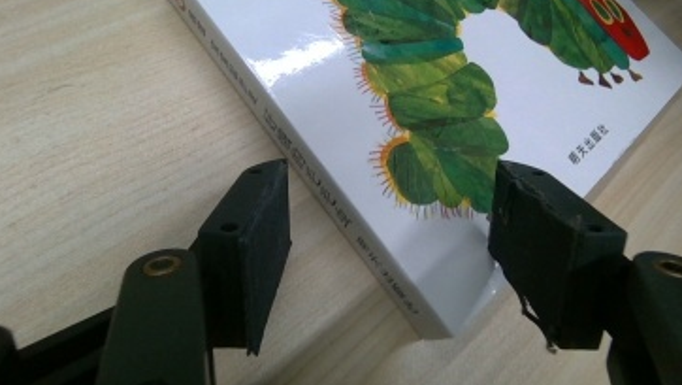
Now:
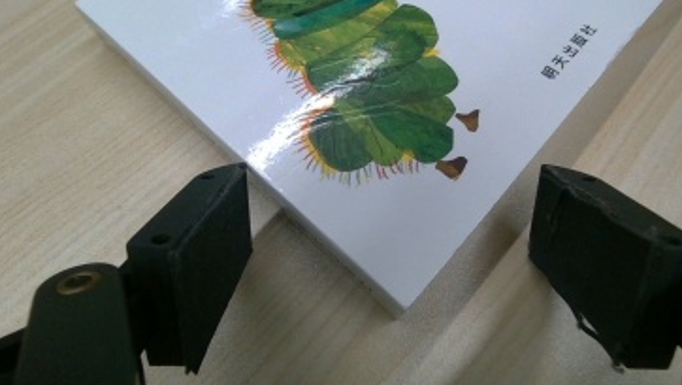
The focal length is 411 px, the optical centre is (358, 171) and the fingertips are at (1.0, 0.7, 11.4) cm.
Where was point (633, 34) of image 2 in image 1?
[632, 142]
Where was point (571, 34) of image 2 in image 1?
[591, 130]
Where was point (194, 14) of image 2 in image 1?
[287, 8]
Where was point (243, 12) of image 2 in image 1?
[334, 23]
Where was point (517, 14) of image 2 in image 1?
[553, 100]
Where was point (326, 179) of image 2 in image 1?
[399, 208]
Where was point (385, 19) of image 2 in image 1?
[456, 71]
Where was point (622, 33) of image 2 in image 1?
[625, 138]
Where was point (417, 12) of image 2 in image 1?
[482, 73]
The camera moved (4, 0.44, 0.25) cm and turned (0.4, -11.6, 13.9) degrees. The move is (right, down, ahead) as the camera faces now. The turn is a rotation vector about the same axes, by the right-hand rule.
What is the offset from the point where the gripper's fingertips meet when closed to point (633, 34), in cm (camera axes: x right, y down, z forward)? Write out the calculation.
Same point in image 1: (632, 142)
Lens distortion: small
Without the rotation = (632, 142) rotated by (-0.4, 11.6, -13.9) degrees = (753, 52)
Parallax in x = 753 - 633 = 120 px
Pixels from centre = 753 - 358 = 395 px
Depth = (focal length * move right - pixels from centre * move ahead) / parallax = (411 * 4 - 395 * 0.25) / 120 = (1644 - 98.75) / 120 = 1545.25 / 120 = 12.9 cm
Right of the camera = (x - centre x) * depth / focal length = (633 - 358) * 12.9 / 411 = 8.6 cm
Down from the camera = (y - centre y) * depth / focal length = (34 - 171) * 12.9 / 411 = -4.3 cm
From the fingertips = (right, down, depth) - fingertips = (8.6, -4.3, 12.9) - (1.0, 0.7, 11.4) = (7.6, -5.0, 1.5) cm
Is that point where the fingertips would close? no
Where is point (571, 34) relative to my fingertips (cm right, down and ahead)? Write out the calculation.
Same point in image 1: (591, 130)
Lens distortion: small
Without the rotation = (591, 130) rotated by (-0.4, 11.6, -13.9) degrees = (696, 53)
Parallax in x = 696 - 571 = 125 px
Pixels from centre = 696 - 358 = 338 px
Depth = (focal length * move right - pixels from centre * move ahead) / parallax = (411 * 4 - 338 * 0.25) / 125 = (1644 - 84.5) / 125 = 1559.5 / 125 = 12.5 cm
Right of the camera = (x - centre x) * depth / focal length = (571 - 358) * 12.5 / 411 = 6.5 cm
Down from the camera = (y - centre y) * depth / focal length = (34 - 171) * 12.5 / 411 = -4.2 cm
From the fingertips = (right, down, depth) - fingertips = (6.5, -4.2, 12.5) - (1.0, 0.7, 11.4) = (5.5, -4.9, 1.1) cm
Is that point where the fingertips would close? no
